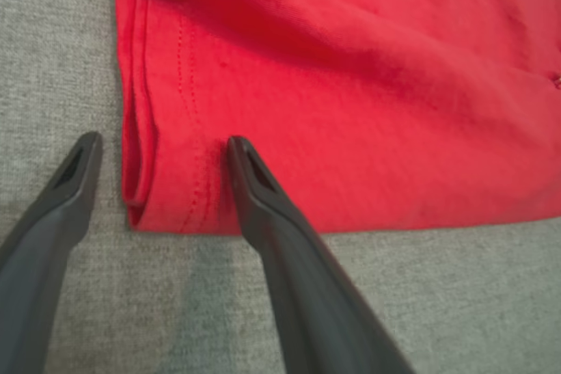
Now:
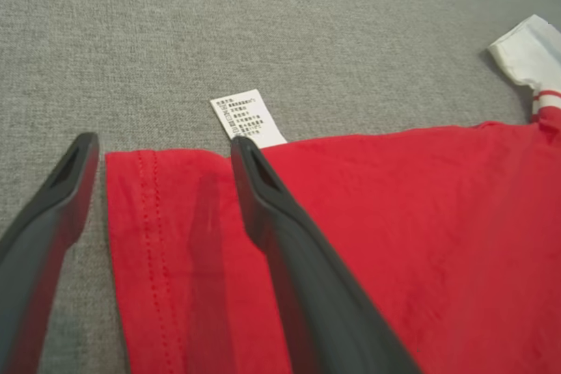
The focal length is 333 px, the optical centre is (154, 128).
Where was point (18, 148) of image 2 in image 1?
out of view
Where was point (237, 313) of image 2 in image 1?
[173, 103]
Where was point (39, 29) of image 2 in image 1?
out of view
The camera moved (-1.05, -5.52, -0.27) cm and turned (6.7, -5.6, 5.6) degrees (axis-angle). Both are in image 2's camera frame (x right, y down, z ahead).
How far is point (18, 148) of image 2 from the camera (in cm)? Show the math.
Same point in image 1: out of view, so can't triangulate
Estimated depth ≈ 11.5 cm
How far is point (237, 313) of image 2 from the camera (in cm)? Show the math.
Same point in image 1: (173, 103)
Lens distortion: small
Corrected for the turn = (173, 103) rotated by (-6.7, 5.6, -5.6) degrees = (205, 139)
Parallax in y = 139 − 313 = -174 px
Pixels from centre = 139 − 128 = 11 px
Depth = (focal length × move down − pixels from centre × move ahead) ÷ parallax = (333 × (-5.52) − 11 × (-0.27)) ÷ (-174) = (-1838.16 − (-2.97)) ÷ (-174) = -1835.19 ÷ (-174) = 10.5 cm
